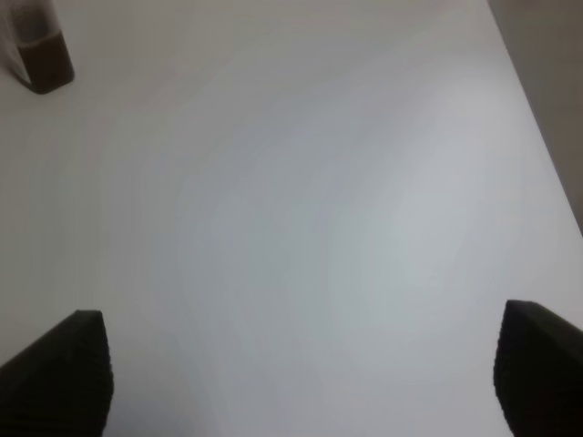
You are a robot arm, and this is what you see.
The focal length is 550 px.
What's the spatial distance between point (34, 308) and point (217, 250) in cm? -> ~12.0cm
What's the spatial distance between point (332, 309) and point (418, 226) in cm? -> ~10.1cm
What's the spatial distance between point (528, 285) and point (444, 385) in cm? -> ~10.5cm
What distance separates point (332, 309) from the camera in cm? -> ~36.2cm
